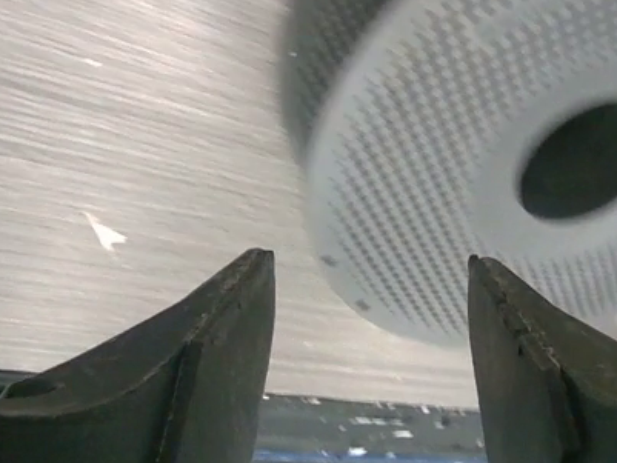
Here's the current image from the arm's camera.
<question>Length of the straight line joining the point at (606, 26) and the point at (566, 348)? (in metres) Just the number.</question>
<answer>0.129</answer>
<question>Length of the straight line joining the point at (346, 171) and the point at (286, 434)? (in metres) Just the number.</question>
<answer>0.277</answer>
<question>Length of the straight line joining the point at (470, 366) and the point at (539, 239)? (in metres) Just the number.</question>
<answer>0.199</answer>
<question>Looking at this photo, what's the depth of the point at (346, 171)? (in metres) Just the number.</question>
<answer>0.199</answer>
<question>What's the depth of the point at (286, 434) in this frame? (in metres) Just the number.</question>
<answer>0.433</answer>
